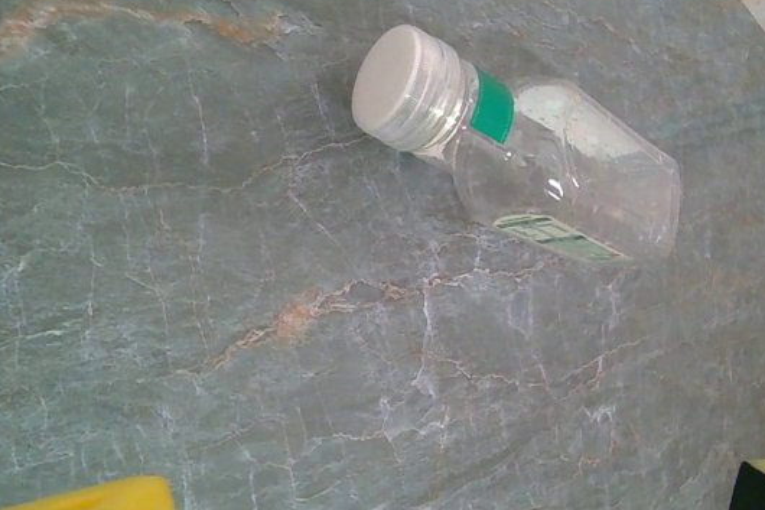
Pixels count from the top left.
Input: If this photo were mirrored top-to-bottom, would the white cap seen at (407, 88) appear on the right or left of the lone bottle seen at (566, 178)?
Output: Left
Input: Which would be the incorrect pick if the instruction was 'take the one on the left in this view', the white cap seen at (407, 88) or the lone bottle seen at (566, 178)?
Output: The lone bottle
